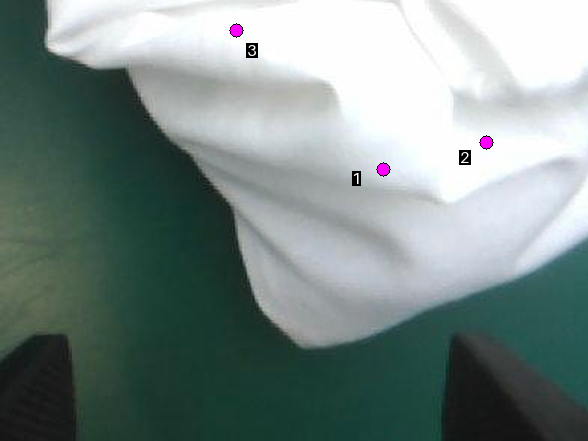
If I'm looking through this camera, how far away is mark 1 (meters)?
0.12 m.
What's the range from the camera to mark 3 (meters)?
0.12 m.
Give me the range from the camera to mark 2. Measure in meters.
0.12 m.
